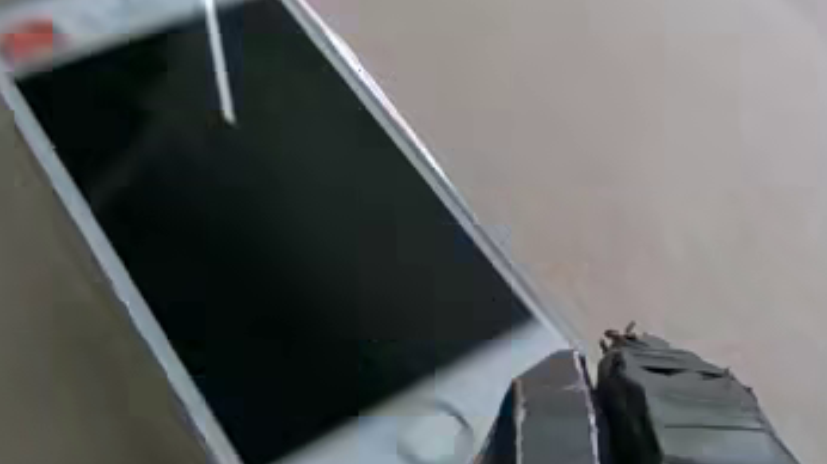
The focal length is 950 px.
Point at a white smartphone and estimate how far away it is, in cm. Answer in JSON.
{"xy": [333, 379], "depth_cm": 15.1}
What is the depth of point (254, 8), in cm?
18.5
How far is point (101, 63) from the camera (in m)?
0.173
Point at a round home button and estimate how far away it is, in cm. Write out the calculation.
Position in the image: (433, 438)
Endpoints: (400, 438), (469, 438)
Size in the image = 469 - 400 = 69 px
Actual size ~ 1.1 cm
Depth = focal length * actual size / size in the image = 950 * 1.1 / 69 = 15.1 cm
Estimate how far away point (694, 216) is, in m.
0.182
